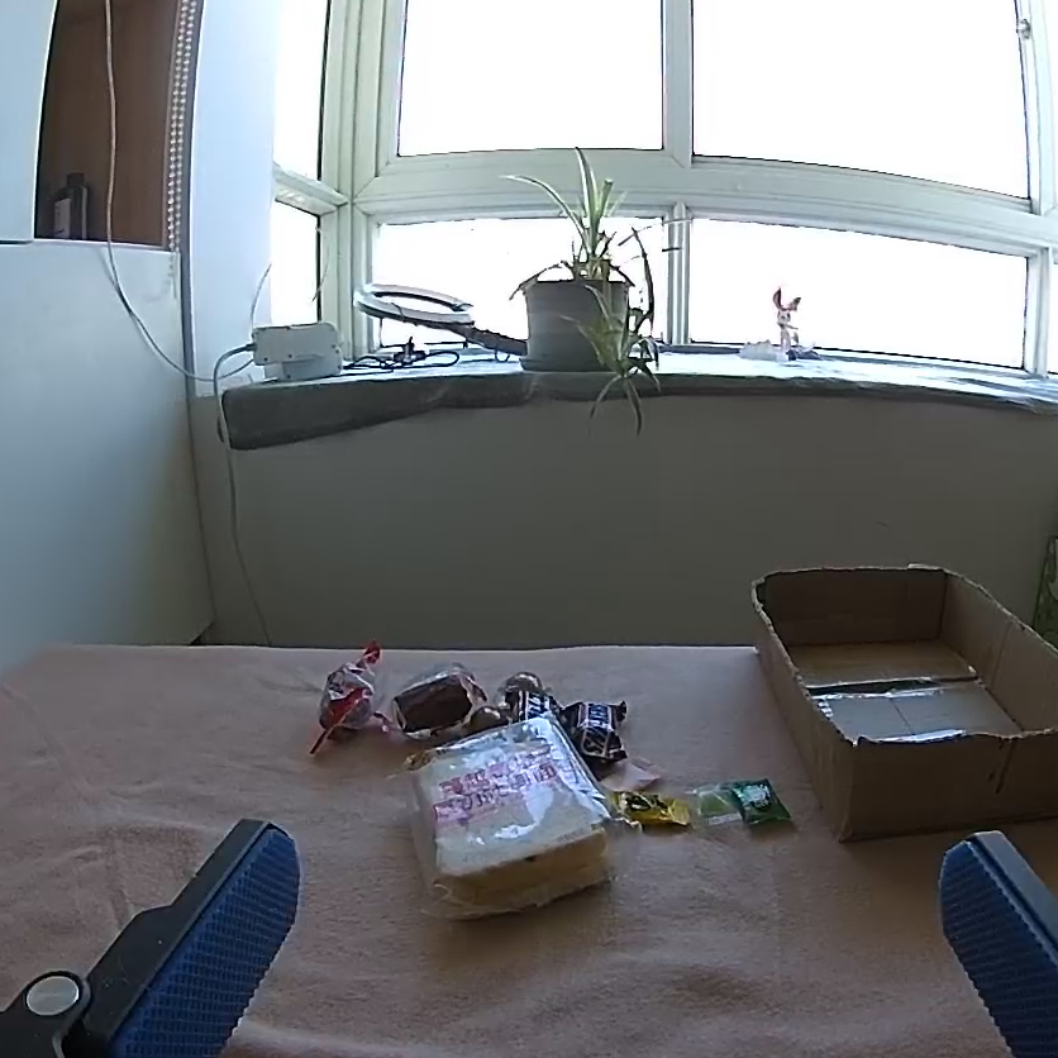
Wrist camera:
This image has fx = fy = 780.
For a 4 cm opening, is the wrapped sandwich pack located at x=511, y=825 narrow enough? No
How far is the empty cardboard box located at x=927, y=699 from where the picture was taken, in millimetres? 515 mm
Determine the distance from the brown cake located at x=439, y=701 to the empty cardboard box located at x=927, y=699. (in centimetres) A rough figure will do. 33 cm
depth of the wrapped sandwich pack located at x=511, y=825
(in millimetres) 342 mm
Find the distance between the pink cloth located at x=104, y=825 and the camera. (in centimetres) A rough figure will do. 36 cm
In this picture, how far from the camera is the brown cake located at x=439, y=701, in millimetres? 480 mm
